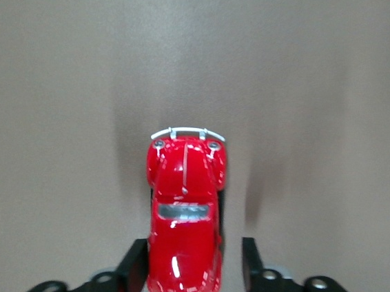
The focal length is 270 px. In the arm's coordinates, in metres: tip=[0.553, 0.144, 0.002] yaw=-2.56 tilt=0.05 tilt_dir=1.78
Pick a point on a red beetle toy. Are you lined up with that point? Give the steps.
Red beetle toy: at (186, 217)
Spot straight below the gripper: (195, 251)
Error right in the picture: about -0.001 m
Error up in the picture: about 0.033 m
Picture right, in the arm's axes = (cos(yaw), sin(yaw)) = (cos(-2.56), sin(-2.56)) = (-0.836, -0.549)
Picture up, in the arm's axes = (-sin(yaw), cos(yaw)) = (0.549, -0.836)
Move = error right * picture right + error up * picture up = -0.001 * (-0.836, -0.549) + 0.033 * (0.549, -0.836) = (0.019, -0.027) m
Goal = tip + move = (0.553, 0.144) + (0.019, -0.027) = (0.572, 0.117) m
Distance to move = sqrt(0.019^2 + (-0.027)^2) = 0.033 m
Lined up (within 0.02 m)? 0.033 >= 0.02, so no
